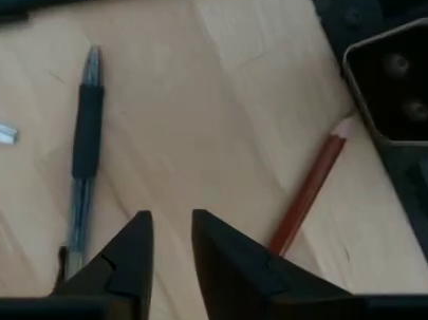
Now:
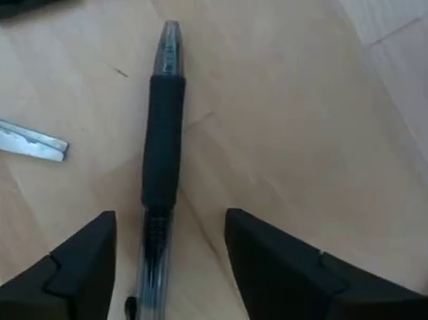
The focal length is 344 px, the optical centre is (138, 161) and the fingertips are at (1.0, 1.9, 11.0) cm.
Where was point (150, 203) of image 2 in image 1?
[78, 176]
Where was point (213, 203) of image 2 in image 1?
[123, 176]
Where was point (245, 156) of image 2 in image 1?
[146, 143]
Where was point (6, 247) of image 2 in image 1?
out of view
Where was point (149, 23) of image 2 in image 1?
[80, 45]
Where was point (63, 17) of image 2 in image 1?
[15, 35]
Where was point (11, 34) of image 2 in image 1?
out of view
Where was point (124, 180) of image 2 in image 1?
[58, 158]
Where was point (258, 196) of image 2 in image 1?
[154, 171]
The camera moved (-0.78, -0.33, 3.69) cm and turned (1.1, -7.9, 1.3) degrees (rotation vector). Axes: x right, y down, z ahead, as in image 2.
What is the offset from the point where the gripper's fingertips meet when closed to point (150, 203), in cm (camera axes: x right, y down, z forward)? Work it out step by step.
Match in image 1: (78, 176)
Lens distortion: small
Corrected for the turn = (78, 176) rotated by (-1.1, 7.9, -1.3) degrees = (126, 183)
Disparity in x = 126 - 150 = -24 px
Pixels from centre = 126 - 138 = -12 px
Depth = (focal length * move right - pixels from centre * move ahead) / disparity = (344 * (-0.78) - (-12) * 3.69) / (-24) = (-268.32 - (-44.28)) / (-24) = -224.04 / (-24) = 9.3 cm
Right of the camera = (x - centre x) * depth / focal length = (150 - 138) * 9.3 / 344 = 0.3 cm
Down from the camera = (y - centre y) * depth / focal length = (203 - 161) * 9.3 / 344 = 1.1 cm
From the fingertips = (right, down, depth) - fingertips = (0.3, 1.1, 9.3) - (1.0, 1.9, 11.0) = (-0.7, -0.8, -1.7) cm
Would closing now pinch that exact spot? maybe
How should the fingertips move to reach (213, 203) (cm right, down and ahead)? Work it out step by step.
Match in image 1: (123, 176)
Lens distortion: small
Corrected for the turn = (123, 176) rotated by (-1.1, 7.9, -1.3) degrees = (171, 182)
Disparity in x = 171 - 213 = -42 px
Pixels from centre = 171 - 138 = 33 px
Depth = (focal length * move right - pixels from centre * move ahead) / disparity = (344 * (-0.78) - 33 * 3.69) / (-42) = (-268.32 - 121.77) / (-42) = -390.09 / (-42) = 9.3 cm
Right of the camera = (x - centre x) * depth / focal length = (213 - 138) * 9.3 / 344 = 2.0 cm
Down from the camera = (y - centre y) * depth / focal length = (203 - 161) * 9.3 / 344 = 1.1 cm
From the fingertips = (right, down, depth) - fingertips = (2.0, 1.1, 9.3) - (1.0, 1.9, 11.0) = (1.0, -0.8, -1.7) cm
Would closing now pinch that exact spot? maybe
